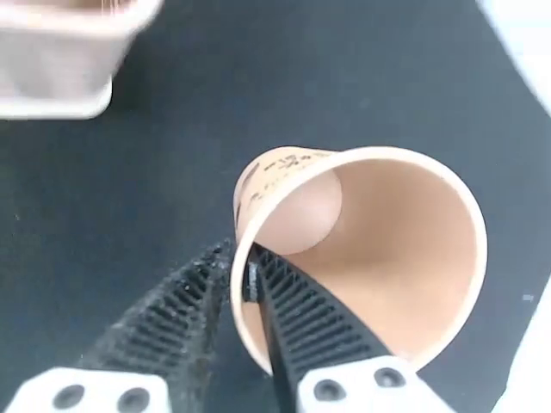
### From this vantage point, how far off is the point at (343, 134), in inches? Tell me briefly.
Roughly 12.3 inches.

### What depth would a depth sensor at the camera report for the point at (47, 224), in inches? Tell me briefly.
Somewhere near 9.2 inches.

### Roughly how far is the point at (484, 298) from the point at (47, 224) in the actual scene, in inches? Tell me briefly.
It comes to 15.4 inches.

### Camera distance of the point at (517, 36), in inches? Tell me briefly.
About 15.1 inches.

### If you measured from the camera, would the point at (255, 391) or the point at (454, 395) be closer? Tell me briefly.
The point at (255, 391).

### Which is at less depth: the point at (434, 167) or the point at (484, 298)? Tell me briefly.
The point at (434, 167) is in front.

### Estimate the true distance between the point at (517, 36) and the point at (454, 395). [inches] Tell me briefly.
Roughly 14.2 inches in a straight line.

